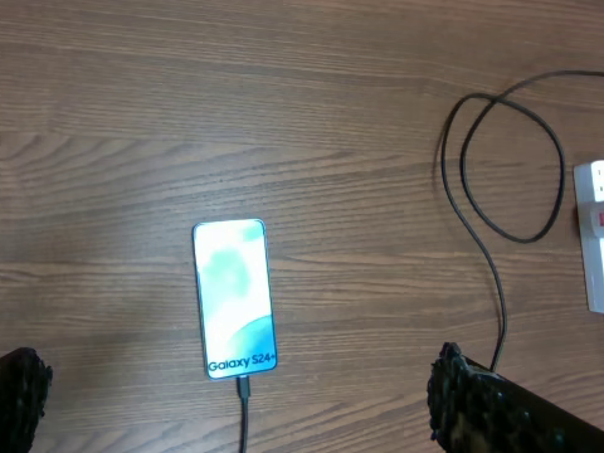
- If the socket at x=597, y=175 were pushed directly away from the phone at x=230, y=243, would it move to the left or right in the image?
[a] right [b] left
- a
- After mirroring the image top-to-bottom, is the socket at x=597, y=175 on the right or left side?
[a] left [b] right
- b
